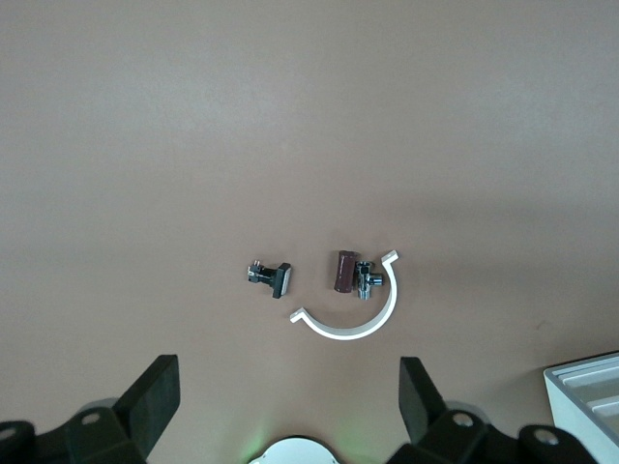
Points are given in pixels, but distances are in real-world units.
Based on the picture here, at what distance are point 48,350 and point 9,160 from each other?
0.333 meters

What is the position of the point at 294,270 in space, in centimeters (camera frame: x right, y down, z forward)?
(-2.9, 5.5, 60.5)

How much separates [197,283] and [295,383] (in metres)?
0.242

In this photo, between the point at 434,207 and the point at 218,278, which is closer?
the point at 434,207

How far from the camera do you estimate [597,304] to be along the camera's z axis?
58.9cm

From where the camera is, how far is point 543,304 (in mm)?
594

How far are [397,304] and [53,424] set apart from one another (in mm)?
677

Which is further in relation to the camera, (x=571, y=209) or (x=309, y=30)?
(x=571, y=209)

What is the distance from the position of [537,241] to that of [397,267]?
21.7 cm

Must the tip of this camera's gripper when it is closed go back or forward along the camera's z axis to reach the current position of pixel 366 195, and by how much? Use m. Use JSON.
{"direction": "forward", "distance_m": 0.407}

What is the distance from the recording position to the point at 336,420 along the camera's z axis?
0.664 metres

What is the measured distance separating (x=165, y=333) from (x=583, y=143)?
72.0 centimetres

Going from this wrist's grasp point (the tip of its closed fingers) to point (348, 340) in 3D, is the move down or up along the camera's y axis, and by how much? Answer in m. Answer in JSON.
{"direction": "down", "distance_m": 0.113}

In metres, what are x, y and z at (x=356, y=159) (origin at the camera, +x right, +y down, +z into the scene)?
(0.065, -0.115, 0.559)

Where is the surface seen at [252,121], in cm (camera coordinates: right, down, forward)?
(-8.9, -17.1, 55.6)

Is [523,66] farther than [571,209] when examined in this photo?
No

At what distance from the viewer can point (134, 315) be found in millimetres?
640

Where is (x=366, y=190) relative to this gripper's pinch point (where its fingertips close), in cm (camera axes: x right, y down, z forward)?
(9.1, -13.1, 40.5)

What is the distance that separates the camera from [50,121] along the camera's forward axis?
57.2 cm

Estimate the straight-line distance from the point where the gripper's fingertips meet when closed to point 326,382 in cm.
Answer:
52.1

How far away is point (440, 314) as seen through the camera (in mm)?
607

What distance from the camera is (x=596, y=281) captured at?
58.1cm

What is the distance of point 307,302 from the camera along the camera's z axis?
616 millimetres

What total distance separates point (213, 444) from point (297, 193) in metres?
0.493

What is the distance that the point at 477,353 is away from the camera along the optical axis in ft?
2.032
